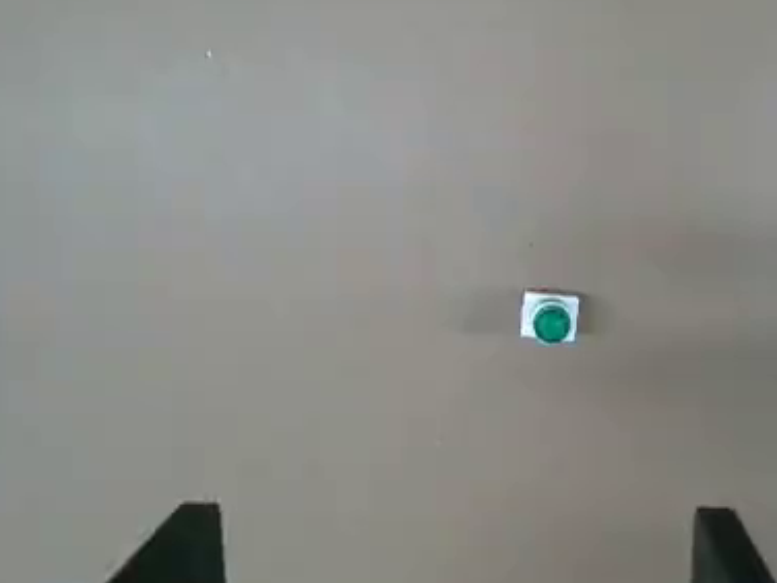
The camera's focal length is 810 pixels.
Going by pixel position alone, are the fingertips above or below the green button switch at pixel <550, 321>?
below

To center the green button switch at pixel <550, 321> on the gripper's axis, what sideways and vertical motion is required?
right: 3.1 cm, down: 3.7 cm

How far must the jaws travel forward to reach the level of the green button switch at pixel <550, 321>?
37.0 cm

